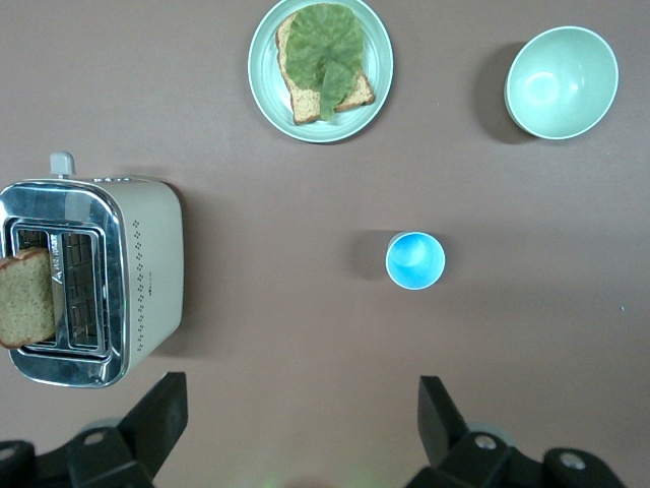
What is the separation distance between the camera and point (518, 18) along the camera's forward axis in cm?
53.0

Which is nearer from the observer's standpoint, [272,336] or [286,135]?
[286,135]

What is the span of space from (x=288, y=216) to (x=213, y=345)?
25.0 cm

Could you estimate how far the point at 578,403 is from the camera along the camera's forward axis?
24.70 inches

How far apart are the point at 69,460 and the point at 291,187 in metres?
0.513

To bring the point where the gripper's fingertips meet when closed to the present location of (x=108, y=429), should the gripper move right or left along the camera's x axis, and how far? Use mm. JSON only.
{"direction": "left", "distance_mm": 54}

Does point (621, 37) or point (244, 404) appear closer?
point (621, 37)

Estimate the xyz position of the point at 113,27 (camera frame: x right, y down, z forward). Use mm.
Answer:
(-311, -319, 564)

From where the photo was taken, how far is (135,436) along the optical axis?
0.378 feet

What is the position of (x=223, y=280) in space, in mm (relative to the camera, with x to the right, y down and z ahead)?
(-166, 50, 626)

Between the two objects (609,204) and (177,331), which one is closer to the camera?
(609,204)

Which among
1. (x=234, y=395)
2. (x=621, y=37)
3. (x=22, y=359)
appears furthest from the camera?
(x=234, y=395)

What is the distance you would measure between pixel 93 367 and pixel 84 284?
10.2 cm

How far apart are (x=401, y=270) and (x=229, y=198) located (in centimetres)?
28.2

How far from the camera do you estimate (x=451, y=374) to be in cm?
63.2

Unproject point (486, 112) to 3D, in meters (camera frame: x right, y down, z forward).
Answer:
(0.225, -0.193, 0.555)

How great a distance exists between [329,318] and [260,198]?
0.710ft

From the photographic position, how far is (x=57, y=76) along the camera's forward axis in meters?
0.582

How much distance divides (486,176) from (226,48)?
0.418 metres

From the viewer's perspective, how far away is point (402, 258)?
59.5cm

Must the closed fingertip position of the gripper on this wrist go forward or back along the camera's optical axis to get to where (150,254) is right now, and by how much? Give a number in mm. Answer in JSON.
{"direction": "forward", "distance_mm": 338}

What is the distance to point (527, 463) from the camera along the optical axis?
0.106 metres

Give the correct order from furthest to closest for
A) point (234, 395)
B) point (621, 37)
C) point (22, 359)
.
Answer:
point (234, 395), point (621, 37), point (22, 359)

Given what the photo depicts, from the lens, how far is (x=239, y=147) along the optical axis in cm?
58.6

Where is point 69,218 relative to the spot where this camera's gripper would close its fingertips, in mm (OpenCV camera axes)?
(-281, -96, 276)

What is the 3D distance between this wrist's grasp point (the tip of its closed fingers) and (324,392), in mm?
519

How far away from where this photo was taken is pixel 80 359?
1.547 ft
